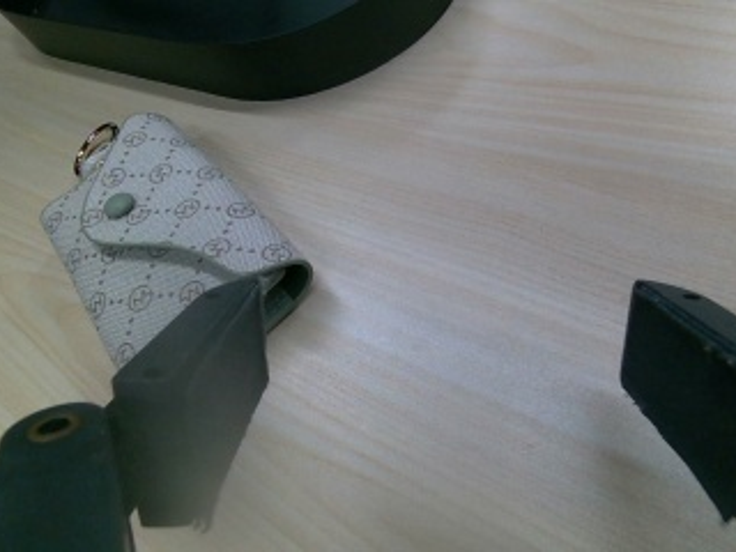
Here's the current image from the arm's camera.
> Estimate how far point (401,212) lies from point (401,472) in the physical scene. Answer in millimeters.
Roughly 83 mm in a straight line.
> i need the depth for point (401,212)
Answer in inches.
It's roughly 6.7 in from the lens.
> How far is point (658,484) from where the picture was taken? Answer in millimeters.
Roughly 111 mm.
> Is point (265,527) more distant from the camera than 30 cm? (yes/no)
No
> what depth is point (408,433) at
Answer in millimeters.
About 135 mm from the camera.
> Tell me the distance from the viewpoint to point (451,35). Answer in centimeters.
Approximately 20.5 cm.
